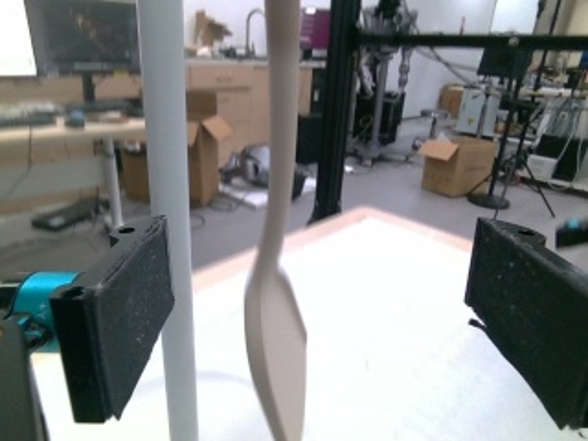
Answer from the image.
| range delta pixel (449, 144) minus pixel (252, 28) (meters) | -0.6 |
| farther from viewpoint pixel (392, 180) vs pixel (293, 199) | pixel (392, 180) |
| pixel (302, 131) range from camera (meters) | 3.3 |
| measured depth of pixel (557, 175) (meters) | 3.2 |
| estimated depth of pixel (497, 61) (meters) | 3.2 |
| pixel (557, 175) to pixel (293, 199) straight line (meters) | 2.2 |
